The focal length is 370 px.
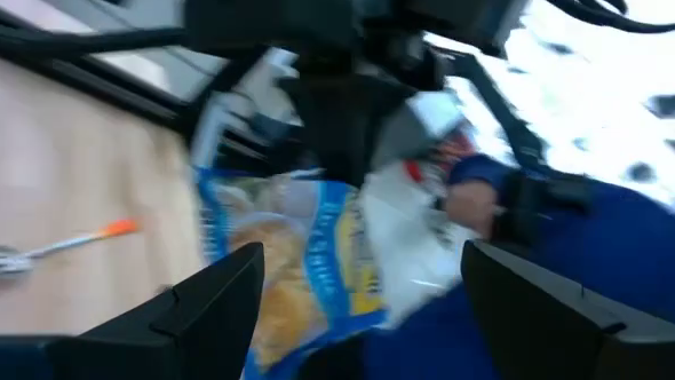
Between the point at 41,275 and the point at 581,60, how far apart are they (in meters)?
3.770

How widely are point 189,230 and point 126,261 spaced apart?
11.1 centimetres

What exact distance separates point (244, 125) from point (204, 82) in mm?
206

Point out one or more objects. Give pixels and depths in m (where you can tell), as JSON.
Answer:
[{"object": "packet", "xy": [293, 268]}, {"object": "table", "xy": [87, 188], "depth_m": 0.408}]

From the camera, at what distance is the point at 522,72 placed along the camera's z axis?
3343 millimetres

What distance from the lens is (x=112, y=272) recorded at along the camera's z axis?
1.217 ft

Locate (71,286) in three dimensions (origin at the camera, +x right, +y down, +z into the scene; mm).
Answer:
(-243, 88, 330)

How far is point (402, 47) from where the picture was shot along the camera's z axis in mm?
202

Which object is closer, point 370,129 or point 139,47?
point 370,129

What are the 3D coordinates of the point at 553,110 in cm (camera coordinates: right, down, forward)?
(180.4, -66.5, 311.5)

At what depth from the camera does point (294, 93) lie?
0.195 m

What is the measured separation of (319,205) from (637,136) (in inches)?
133.11

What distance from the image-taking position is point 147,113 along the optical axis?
0.567m

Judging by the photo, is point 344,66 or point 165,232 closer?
point 344,66

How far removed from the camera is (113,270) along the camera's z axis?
1.220 ft

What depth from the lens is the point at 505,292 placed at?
0.278 ft

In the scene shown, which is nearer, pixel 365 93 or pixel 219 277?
pixel 219 277

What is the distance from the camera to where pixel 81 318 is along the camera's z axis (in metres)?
0.321
